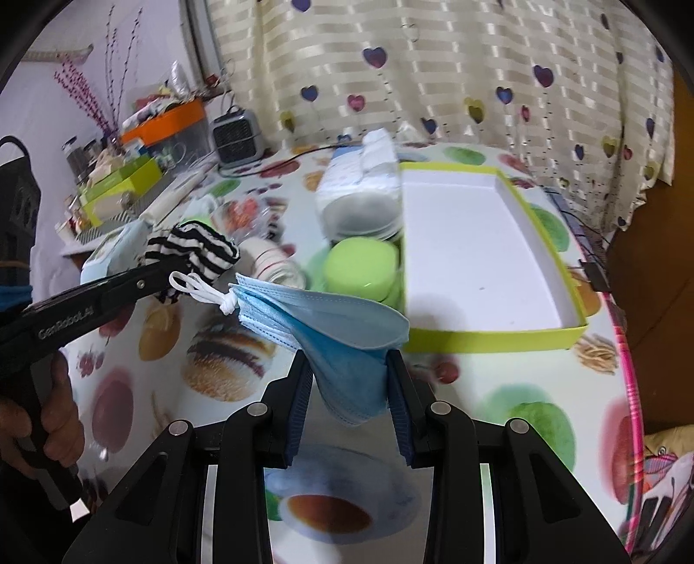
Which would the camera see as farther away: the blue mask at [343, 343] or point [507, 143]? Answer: Point [507, 143].
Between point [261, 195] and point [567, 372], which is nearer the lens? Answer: Point [567, 372].
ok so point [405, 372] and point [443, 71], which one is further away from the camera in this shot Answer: Point [443, 71].
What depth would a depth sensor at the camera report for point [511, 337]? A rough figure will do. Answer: Approximately 16 cm.
